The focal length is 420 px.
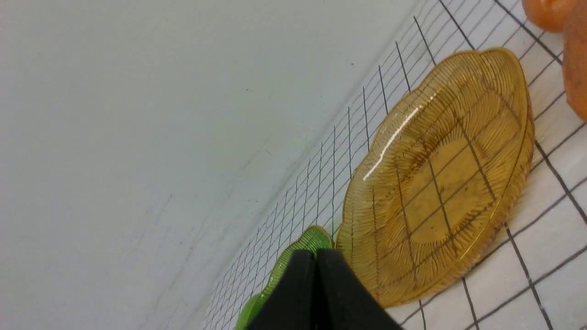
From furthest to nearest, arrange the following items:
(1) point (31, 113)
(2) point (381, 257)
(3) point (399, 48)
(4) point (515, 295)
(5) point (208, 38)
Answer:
(1) point (31, 113), (5) point (208, 38), (3) point (399, 48), (2) point (381, 257), (4) point (515, 295)

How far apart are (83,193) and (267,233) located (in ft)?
1.401

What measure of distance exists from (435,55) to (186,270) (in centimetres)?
83.9

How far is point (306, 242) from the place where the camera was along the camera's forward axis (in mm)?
595

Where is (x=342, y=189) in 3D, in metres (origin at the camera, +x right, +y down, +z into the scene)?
(0.063, 0.027, 0.651)

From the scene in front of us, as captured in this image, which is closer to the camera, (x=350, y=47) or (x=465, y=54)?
(x=465, y=54)

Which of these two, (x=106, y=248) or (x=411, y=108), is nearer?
(x=411, y=108)

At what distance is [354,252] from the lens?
467 millimetres

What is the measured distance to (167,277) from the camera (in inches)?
43.99

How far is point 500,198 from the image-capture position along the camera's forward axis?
0.909 ft

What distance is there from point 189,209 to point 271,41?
0.458 metres

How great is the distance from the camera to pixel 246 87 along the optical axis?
829mm

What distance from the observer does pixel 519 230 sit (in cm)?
30.0

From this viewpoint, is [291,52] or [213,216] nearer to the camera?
[291,52]

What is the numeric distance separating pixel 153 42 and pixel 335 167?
0.405m

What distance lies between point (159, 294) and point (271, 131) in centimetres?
59.1

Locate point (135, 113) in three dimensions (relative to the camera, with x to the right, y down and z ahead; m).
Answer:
(-0.337, -0.120, 0.847)

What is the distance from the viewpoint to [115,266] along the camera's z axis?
108.3 centimetres

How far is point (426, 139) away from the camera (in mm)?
467

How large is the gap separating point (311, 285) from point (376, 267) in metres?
0.359

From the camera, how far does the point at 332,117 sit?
0.862 metres

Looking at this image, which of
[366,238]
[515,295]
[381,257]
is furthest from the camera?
[366,238]

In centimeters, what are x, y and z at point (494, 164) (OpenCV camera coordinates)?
(16.3, -0.7, 35.5)
